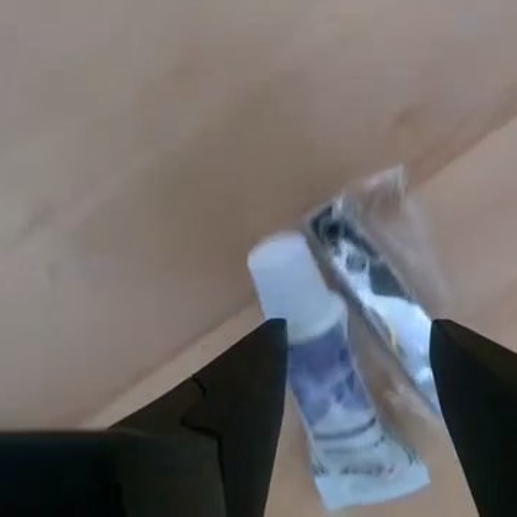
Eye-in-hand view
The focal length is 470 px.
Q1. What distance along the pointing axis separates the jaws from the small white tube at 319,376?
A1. 0.013 m

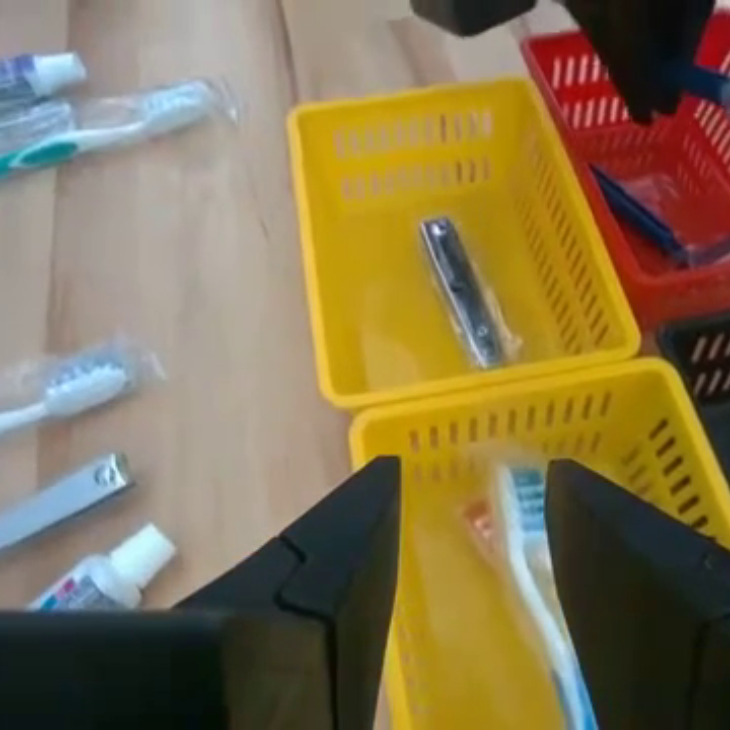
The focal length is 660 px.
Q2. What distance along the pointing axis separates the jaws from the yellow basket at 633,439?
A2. 0.127 m

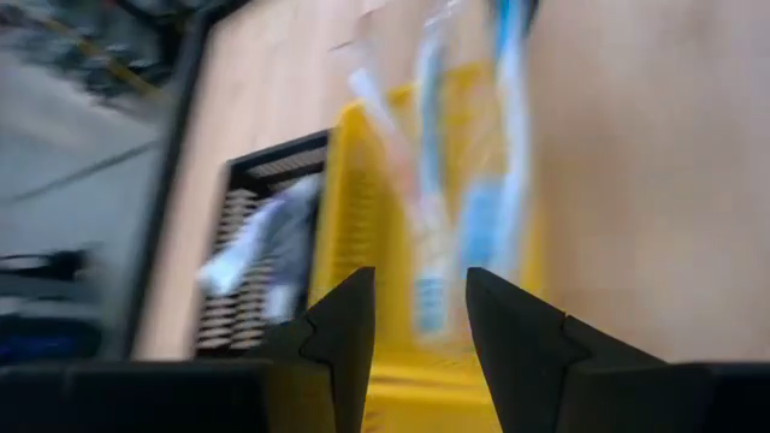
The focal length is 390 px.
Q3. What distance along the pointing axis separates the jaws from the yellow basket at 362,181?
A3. 0.137 m

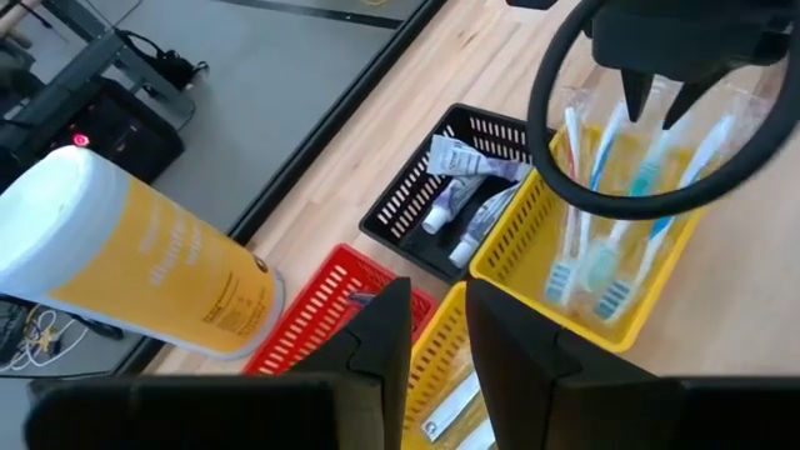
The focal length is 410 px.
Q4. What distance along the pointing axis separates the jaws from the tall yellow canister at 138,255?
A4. 0.161 m

